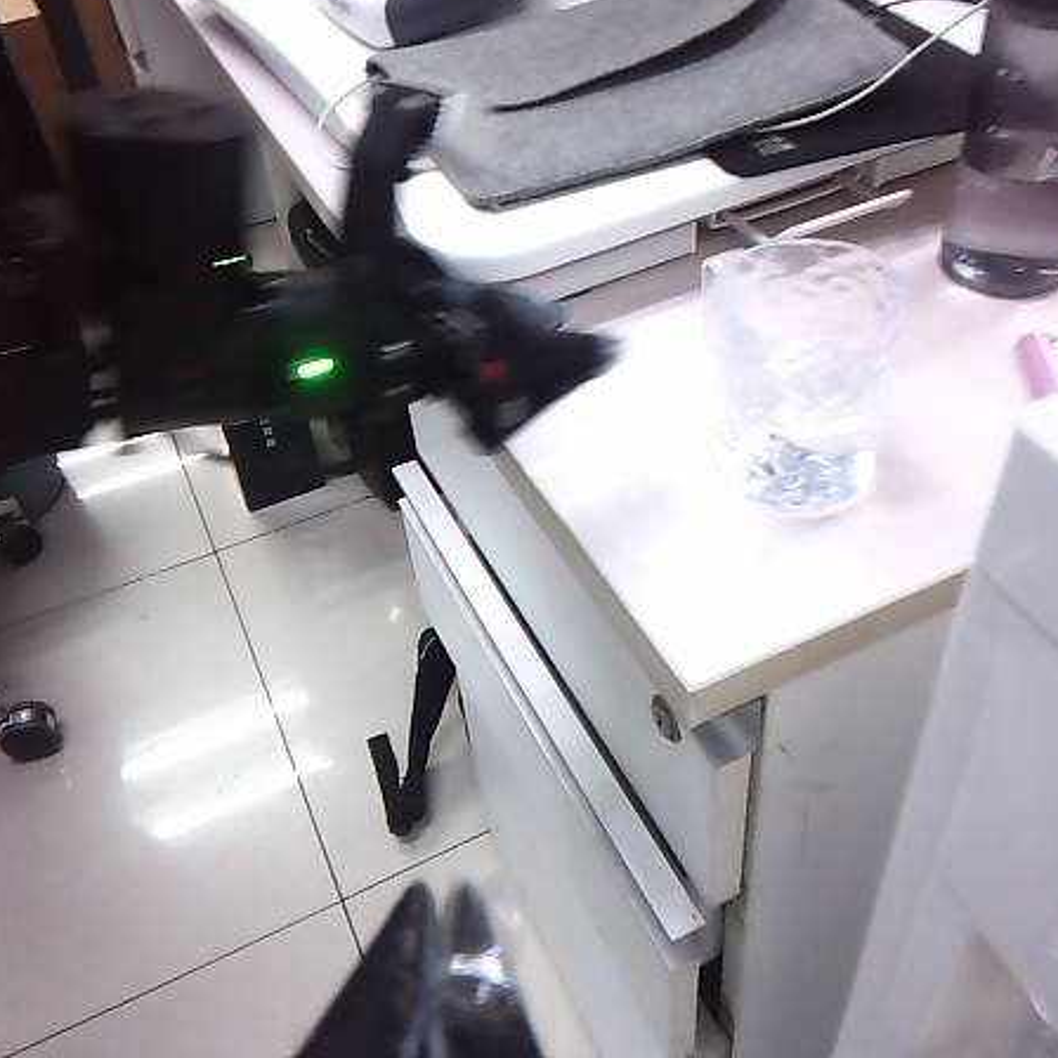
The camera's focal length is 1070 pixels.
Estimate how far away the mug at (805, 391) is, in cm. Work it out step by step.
Actual span: about 12.4 cm
Endpoints: (805, 239), (805, 518)
Apparent span = 518 - 239 = 279 px
Depth = focal length * actual span / apparent span = 1070 * 12.4 / 279 = 47.6 cm
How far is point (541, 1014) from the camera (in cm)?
104.8
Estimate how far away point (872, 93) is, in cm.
64.1
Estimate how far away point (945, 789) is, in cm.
27.5
